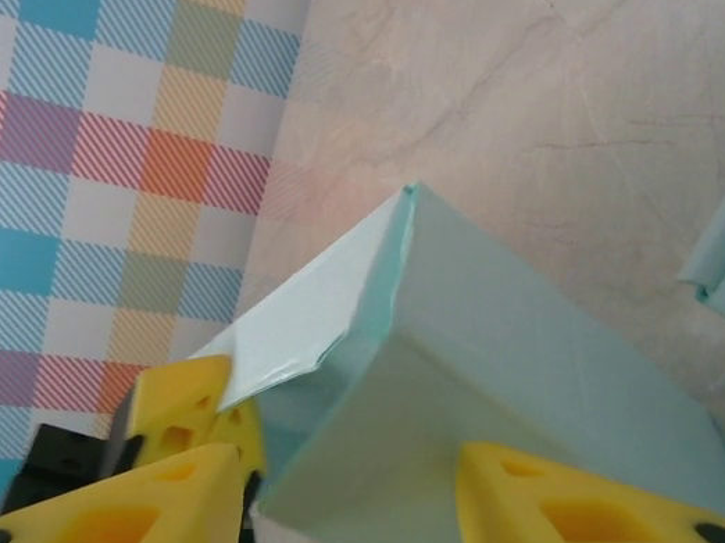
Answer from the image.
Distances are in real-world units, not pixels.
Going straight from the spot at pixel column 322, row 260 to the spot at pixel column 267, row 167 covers 27 inches.
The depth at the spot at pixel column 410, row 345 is 3 inches.
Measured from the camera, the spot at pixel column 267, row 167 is 31 inches away.
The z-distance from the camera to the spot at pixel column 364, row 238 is 5 inches.
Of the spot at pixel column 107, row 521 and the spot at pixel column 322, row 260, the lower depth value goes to the spot at pixel column 107, row 521.
